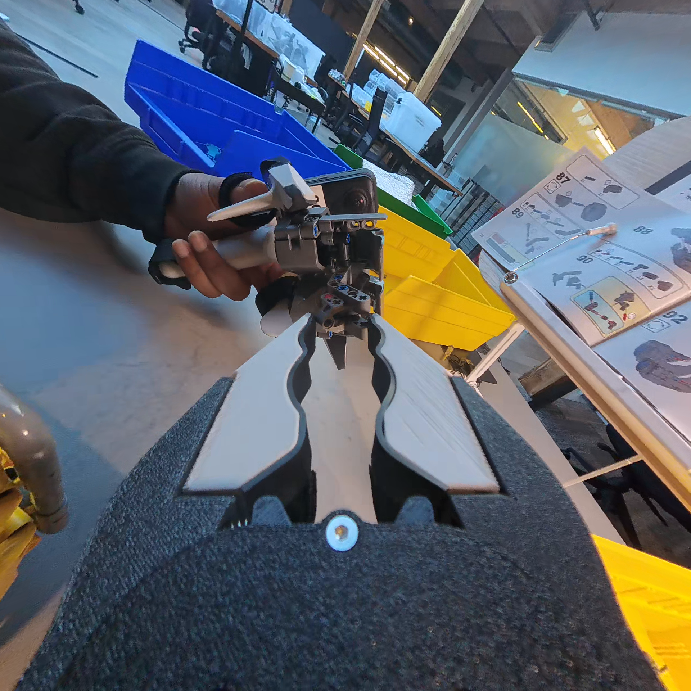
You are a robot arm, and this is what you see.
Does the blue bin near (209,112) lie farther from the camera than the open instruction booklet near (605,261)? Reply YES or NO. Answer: YES
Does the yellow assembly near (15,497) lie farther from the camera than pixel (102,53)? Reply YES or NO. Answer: NO
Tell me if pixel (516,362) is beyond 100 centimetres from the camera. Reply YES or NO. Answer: YES
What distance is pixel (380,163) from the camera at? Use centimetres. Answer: roughly 339.4 centimetres
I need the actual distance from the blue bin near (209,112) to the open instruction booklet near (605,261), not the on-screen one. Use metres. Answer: roughly 0.608 metres
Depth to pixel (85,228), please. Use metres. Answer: roughly 0.262 metres
